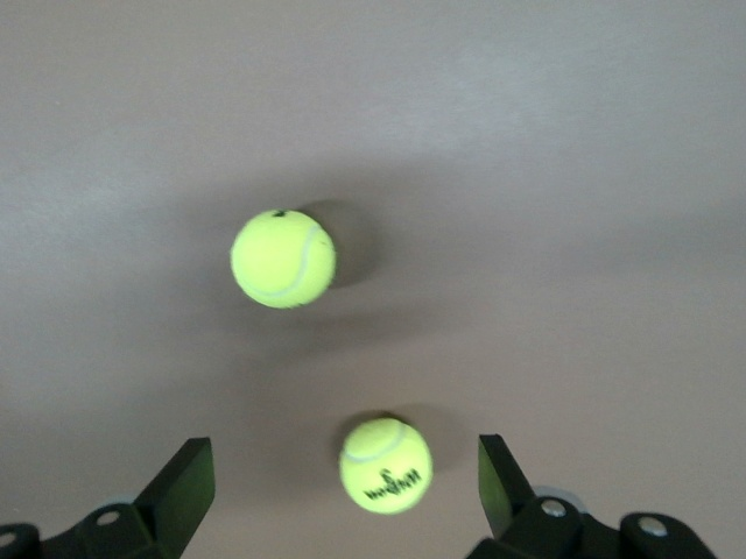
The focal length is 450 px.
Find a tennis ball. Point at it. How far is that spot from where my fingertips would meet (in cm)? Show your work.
Where the fingertips would meet: at (346, 445), depth ≈ 16.4 cm
Tennis ball: at (283, 259), depth ≈ 28.7 cm
Forward = object depth - fingertip depth = 28.7 - 16.4 = 12.3 cm
Right of the fingertips ≈ -4.8 cm
Down from the fingertips ≈ -7.4 cm
Straight-line distance = sqrt(forward^2 + right^2 + down^2) = sqrt(12.3^2 + (-4.8)^2 + (-7.4)^2) = 15.1 cm
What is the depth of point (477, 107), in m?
0.308
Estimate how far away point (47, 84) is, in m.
0.324
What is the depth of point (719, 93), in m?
0.294
